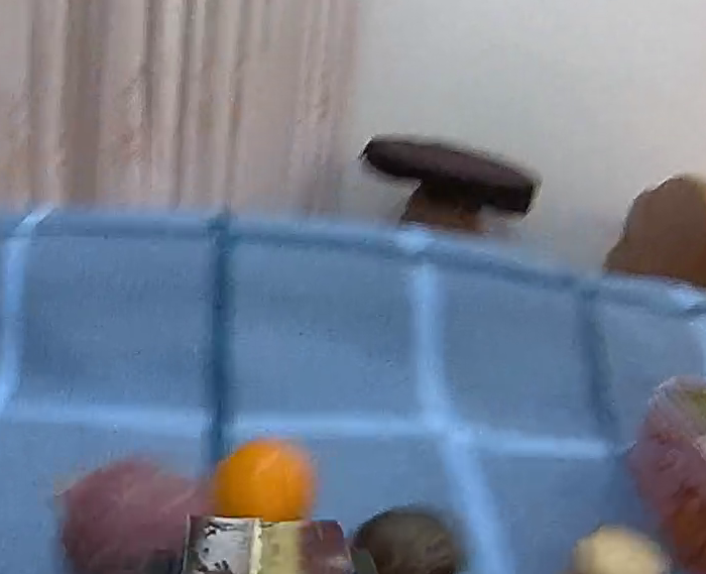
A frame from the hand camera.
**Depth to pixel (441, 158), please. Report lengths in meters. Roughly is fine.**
~2.13 m

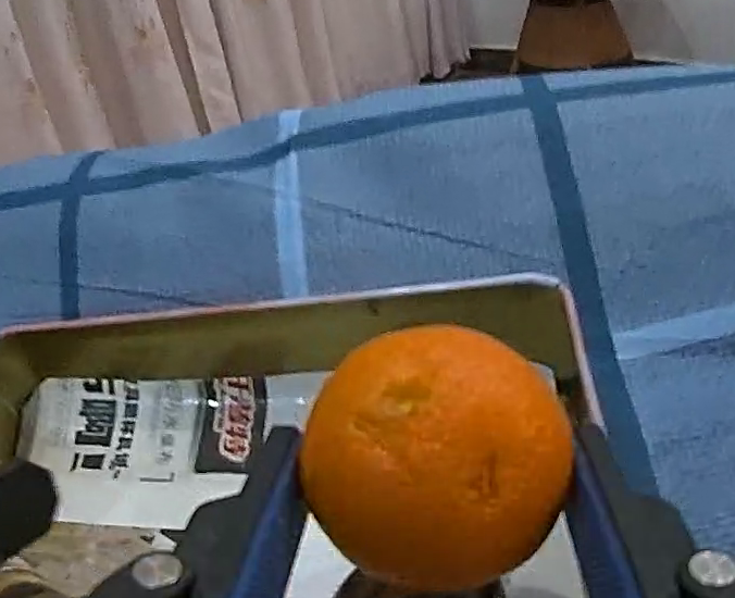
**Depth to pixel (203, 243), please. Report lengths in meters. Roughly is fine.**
~0.26 m

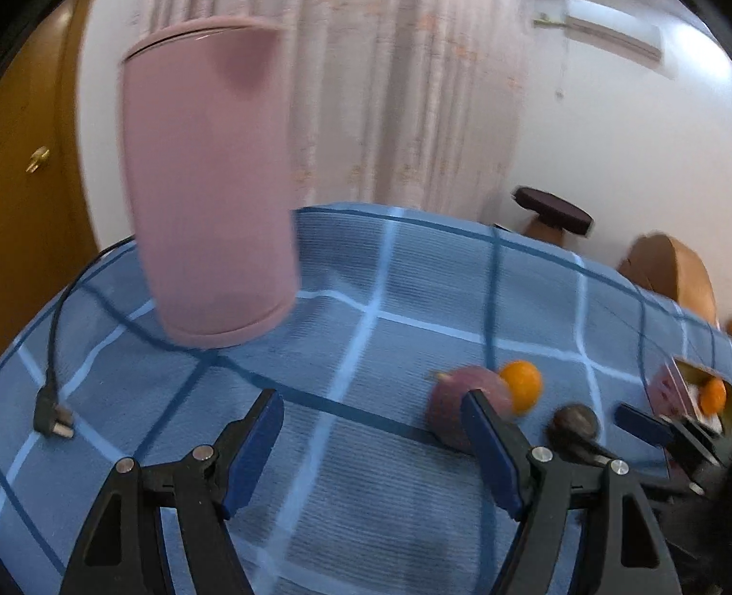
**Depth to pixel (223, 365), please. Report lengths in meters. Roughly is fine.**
~0.19 m

